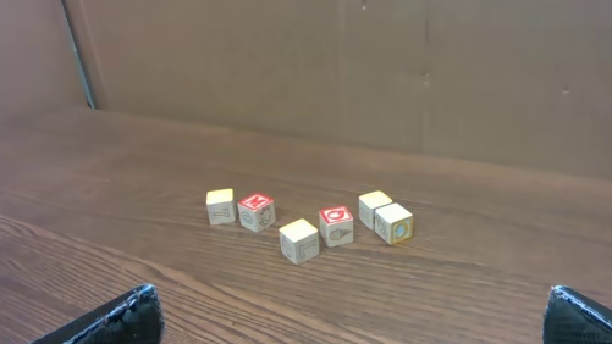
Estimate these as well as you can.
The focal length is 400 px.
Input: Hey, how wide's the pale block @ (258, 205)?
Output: 3.9 centimetres
